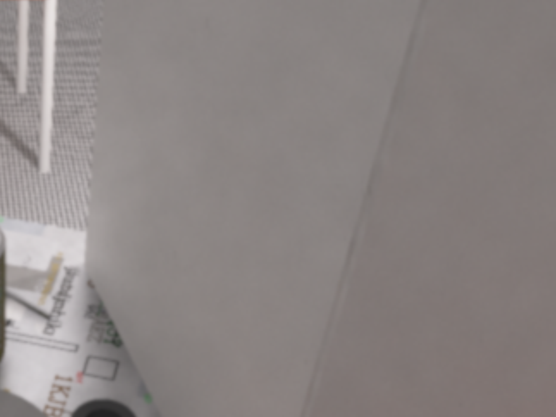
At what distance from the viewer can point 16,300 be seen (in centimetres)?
82.0

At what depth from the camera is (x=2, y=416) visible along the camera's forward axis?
70.1 cm

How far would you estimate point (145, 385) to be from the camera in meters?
0.772

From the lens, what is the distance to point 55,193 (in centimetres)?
211.6

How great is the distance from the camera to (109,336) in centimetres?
81.0

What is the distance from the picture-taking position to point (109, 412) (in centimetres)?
72.0
